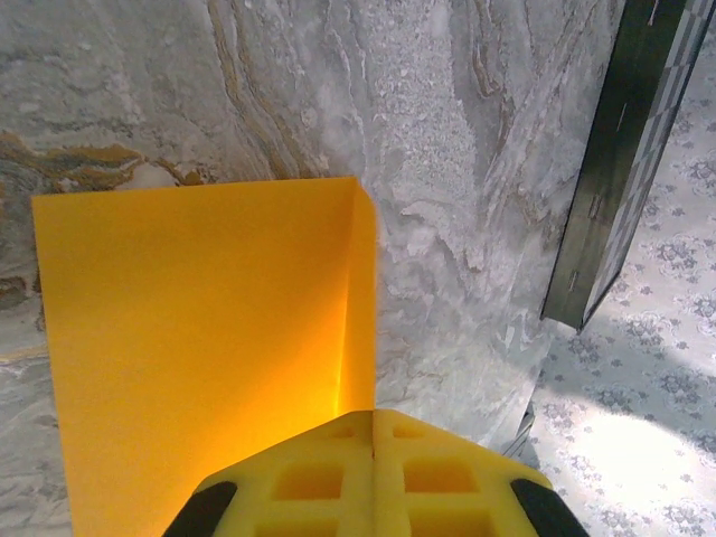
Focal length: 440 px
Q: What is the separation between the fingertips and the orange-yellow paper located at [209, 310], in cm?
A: 5.6cm
